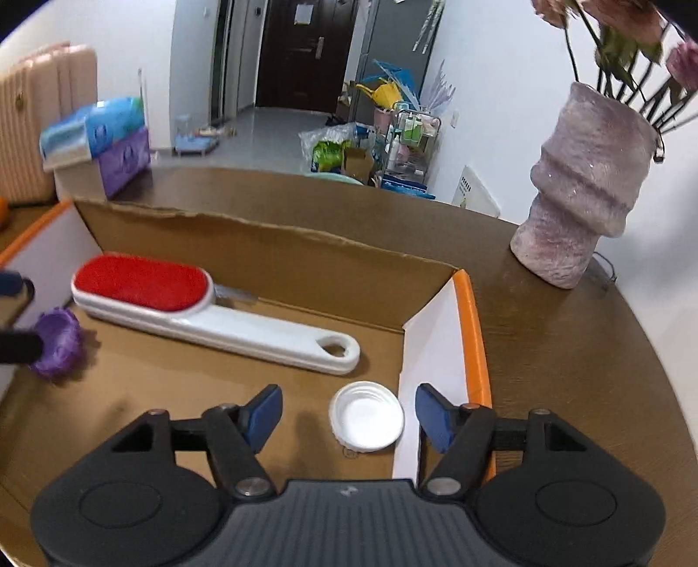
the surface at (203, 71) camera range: 2.184 m
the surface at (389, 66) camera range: 1.883 m
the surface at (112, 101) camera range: 0.275 m
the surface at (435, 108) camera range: 1.718 m
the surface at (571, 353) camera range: 0.269 m
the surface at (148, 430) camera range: 0.075 m
